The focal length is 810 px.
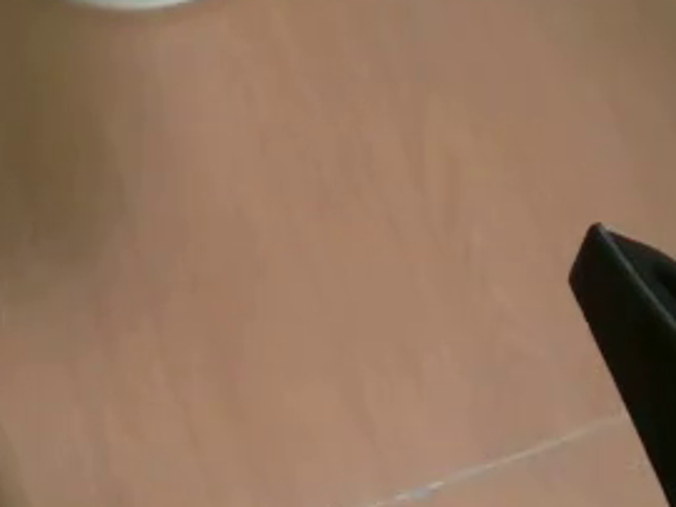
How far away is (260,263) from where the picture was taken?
70.9 cm

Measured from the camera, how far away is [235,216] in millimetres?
713

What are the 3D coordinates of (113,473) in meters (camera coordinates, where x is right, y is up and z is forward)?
(-0.188, -0.185, 0.655)

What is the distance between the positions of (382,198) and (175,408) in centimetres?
25.9

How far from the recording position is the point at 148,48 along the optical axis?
731 mm

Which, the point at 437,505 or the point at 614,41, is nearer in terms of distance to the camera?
the point at 437,505

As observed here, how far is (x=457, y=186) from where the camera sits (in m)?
0.750

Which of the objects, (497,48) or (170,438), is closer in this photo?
(170,438)

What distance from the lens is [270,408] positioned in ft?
2.251

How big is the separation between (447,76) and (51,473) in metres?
0.498

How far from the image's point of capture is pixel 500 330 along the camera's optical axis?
2.399 feet

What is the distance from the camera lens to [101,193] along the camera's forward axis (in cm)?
69.8

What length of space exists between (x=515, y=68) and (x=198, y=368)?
398 millimetres

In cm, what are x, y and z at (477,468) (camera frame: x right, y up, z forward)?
(11.7, -18.4, 70.5)

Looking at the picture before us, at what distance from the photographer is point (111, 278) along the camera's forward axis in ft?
2.248

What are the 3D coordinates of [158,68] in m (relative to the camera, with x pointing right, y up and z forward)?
(-0.163, 0.167, 0.728)

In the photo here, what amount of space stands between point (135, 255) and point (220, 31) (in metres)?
0.222

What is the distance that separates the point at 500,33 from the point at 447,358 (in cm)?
30.5

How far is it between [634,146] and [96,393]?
0.531 m

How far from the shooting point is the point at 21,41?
2.340 ft
